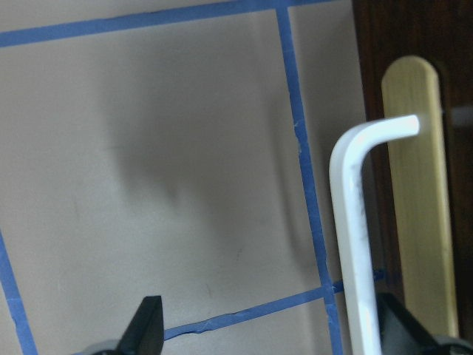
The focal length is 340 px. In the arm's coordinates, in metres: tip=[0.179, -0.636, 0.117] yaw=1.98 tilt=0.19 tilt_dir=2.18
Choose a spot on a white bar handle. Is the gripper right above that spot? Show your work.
White bar handle: at (357, 142)
Spot straight below the gripper: (227, 239)
Error right in the image ≈ 0.054 m
Error up in the image ≈ 0.074 m
Image right, in the arm's axes = (cos(yaw), sin(yaw)) = (cos(1.98), sin(1.98)) = (-0.398, 0.917)
Image up, in the arm's axes = (-sin(yaw), cos(yaw)) = (-0.917, -0.398)
Move = error right × image right + error up × image up = 0.054 × (-0.398, 0.917) + 0.074 × (-0.917, -0.398) = (-0.089, 0.020) m
New position = tip + move = (0.179, -0.636) + (-0.089, 0.020) = (0.090, -0.616) m
Length of the move = √((-0.089)² + 0.020²) = 0.091 m
Lined up (within 0.02 m)? 0.091 ≥ 0.02, so no
